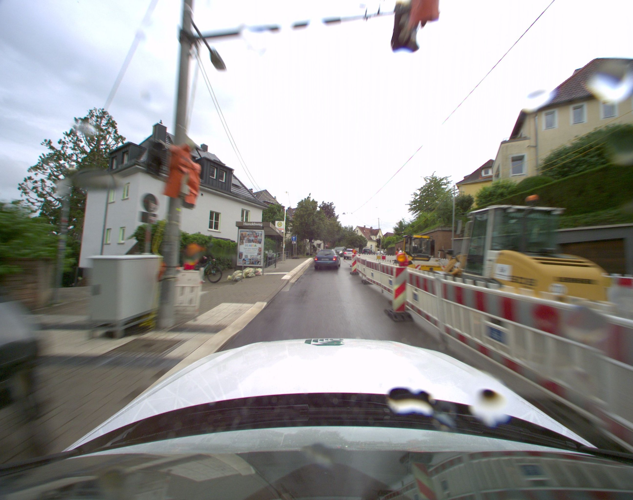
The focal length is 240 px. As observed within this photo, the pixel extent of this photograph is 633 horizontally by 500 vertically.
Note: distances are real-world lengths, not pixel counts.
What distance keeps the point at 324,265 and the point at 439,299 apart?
12412mm

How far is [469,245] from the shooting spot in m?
5.95

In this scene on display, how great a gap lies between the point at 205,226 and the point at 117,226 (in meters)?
5.49

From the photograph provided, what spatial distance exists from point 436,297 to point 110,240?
21.1m

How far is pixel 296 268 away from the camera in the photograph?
15385mm

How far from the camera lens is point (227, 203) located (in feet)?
68.8

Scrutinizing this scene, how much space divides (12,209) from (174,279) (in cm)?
508

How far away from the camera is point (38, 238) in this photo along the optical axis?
4923 mm

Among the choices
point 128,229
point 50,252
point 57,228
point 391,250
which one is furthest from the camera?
point 391,250

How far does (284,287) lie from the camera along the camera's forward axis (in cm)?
917

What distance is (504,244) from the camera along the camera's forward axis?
4954mm

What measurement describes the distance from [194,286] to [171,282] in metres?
0.60

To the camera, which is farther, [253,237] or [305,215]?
[305,215]

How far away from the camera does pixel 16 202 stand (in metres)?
5.83

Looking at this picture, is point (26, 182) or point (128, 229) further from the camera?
point (26, 182)

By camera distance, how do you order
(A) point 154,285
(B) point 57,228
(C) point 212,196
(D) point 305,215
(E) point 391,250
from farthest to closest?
1. (E) point 391,250
2. (D) point 305,215
3. (C) point 212,196
4. (B) point 57,228
5. (A) point 154,285

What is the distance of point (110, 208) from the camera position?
17.1 m

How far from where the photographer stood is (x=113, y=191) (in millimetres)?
17514

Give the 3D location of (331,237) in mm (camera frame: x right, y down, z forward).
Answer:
(2222, -2366, 50308)

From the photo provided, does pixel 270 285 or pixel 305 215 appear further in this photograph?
pixel 305 215

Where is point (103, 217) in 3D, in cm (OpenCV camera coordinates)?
(-1615, -229, 1763)

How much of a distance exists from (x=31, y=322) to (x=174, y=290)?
2651 millimetres

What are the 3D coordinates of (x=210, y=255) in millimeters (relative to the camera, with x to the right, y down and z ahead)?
(-5192, 301, 11104)
